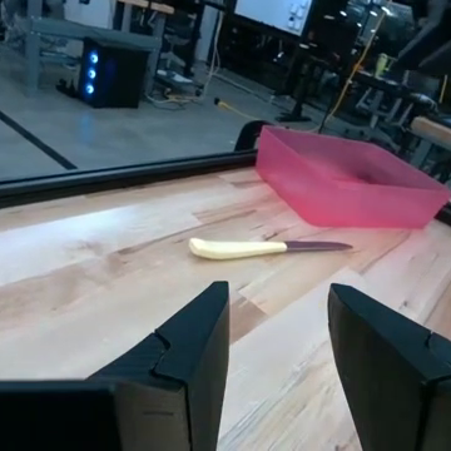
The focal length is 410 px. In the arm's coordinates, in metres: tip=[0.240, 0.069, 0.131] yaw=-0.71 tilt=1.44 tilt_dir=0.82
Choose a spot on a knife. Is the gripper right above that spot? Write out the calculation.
Knife: pixel (208, 249)
Where the gripper would land: below the image
Gap right in the image: about -0.002 m
Gap up in the image: about 0.233 m
Image right, in the arm's axes = (cos(yaw), sin(yaw)) = (cos(-0.71), sin(-0.71)) = (0.758, -0.652)
Image up, in the arm's axes = (-sin(yaw), cos(yaw)) = (0.652, 0.758)
Move = gap right * image right + gap up * image up = -0.002 * (0.758, -0.652) + 0.233 * (0.652, 0.758) = (0.150, 0.178) m
New position = tip + move = (0.240, 0.069) + (0.150, 0.178) = (0.390, 0.247) m
Length of the move = sqrt(0.150^2 + 0.178^2) = 0.233 m
Lined up (within 0.02 m)? 0.233 >= 0.02, so no
